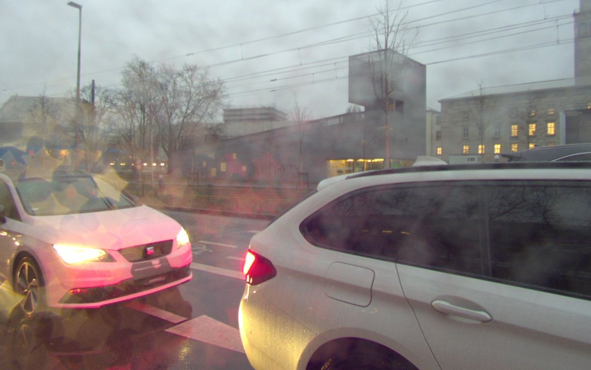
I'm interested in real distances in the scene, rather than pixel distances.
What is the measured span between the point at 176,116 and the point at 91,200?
227ft

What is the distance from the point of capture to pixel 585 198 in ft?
5.76

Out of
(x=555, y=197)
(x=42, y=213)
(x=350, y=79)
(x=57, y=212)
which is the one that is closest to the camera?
(x=555, y=197)

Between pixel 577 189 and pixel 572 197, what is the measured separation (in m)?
0.06

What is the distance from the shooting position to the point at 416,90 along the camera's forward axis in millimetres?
47837

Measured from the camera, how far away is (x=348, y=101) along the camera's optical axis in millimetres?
45376

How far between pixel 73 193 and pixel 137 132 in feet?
186

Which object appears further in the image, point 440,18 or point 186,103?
point 186,103

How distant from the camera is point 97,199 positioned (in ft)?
20.5

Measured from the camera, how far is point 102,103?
203 ft

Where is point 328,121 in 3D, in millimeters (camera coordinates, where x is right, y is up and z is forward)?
(3572, 6956, 47345)

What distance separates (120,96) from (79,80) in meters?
45.9

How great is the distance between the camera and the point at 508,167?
1.91 meters

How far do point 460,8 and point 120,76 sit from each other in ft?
266

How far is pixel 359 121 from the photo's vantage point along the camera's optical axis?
4463 centimetres

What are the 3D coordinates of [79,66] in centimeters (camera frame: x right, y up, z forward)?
(-1002, 529, 1863)

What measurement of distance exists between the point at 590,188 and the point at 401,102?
148 ft

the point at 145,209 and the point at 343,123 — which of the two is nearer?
the point at 145,209

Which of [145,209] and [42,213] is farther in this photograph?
[42,213]

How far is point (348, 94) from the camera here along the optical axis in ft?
149

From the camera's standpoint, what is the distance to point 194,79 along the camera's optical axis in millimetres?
77418

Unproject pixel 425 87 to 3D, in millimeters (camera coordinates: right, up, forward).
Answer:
(15030, 11088, 49931)

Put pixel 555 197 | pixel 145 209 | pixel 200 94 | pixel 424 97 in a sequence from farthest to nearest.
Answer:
1. pixel 200 94
2. pixel 424 97
3. pixel 145 209
4. pixel 555 197
